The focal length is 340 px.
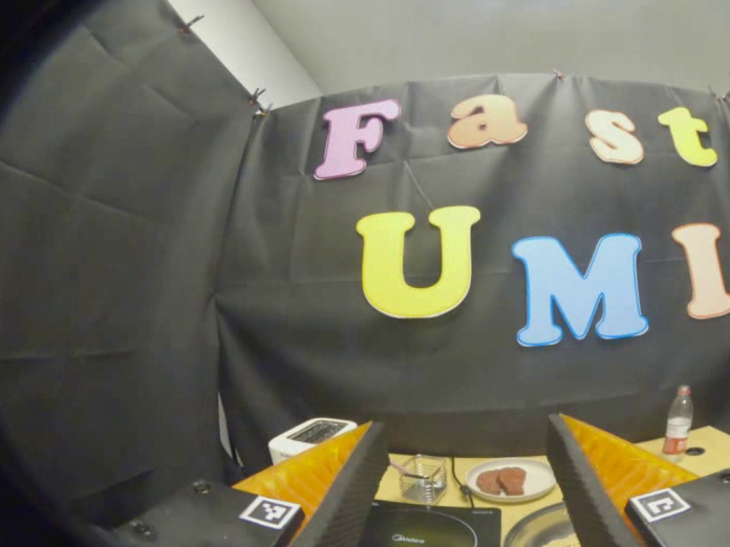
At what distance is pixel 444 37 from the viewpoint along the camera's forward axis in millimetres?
1998

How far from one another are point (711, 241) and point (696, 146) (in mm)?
458

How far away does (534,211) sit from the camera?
0.852 metres

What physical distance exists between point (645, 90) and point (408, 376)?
4.929 feet

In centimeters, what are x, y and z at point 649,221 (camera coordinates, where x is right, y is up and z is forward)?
(82.1, 18.7, 71.4)

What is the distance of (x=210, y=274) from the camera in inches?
41.59

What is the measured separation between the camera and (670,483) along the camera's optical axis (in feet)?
0.161

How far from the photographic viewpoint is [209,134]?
1.089 m

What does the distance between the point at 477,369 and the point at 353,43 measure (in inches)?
113.79

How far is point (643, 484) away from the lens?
0.183 ft

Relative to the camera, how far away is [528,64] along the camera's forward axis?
2021 mm

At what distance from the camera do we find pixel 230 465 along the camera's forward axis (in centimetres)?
89.2

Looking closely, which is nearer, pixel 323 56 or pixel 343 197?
pixel 343 197

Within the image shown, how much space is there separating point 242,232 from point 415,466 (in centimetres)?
98.8

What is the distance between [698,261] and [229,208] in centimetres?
160.3

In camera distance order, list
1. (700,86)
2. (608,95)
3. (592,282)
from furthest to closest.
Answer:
(700,86) → (608,95) → (592,282)

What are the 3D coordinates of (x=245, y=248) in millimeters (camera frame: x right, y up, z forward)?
(-423, 96, 1127)

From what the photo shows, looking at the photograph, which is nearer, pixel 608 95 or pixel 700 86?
pixel 608 95

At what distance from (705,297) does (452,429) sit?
879mm

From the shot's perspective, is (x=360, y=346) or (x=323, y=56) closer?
(x=360, y=346)

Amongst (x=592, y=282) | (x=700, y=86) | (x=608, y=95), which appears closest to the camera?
(x=592, y=282)

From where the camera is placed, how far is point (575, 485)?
7.7cm

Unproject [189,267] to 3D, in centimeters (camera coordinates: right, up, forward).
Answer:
(-57.4, 2.3, 97.8)
